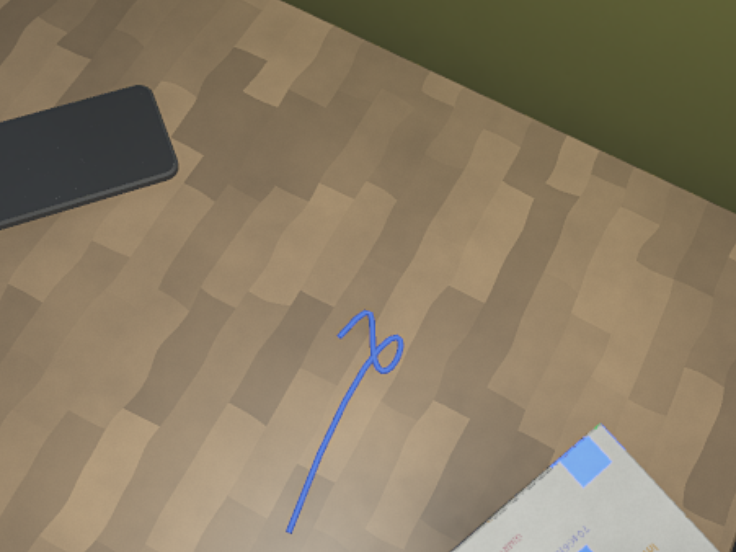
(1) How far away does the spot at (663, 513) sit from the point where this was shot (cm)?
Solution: 31.5
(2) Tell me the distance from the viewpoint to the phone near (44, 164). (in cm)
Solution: 54.3
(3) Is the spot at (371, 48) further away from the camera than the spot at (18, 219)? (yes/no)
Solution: Yes.
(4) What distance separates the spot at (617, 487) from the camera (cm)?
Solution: 31.7
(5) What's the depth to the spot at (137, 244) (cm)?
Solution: 53.4
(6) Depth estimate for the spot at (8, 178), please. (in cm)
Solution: 53.7
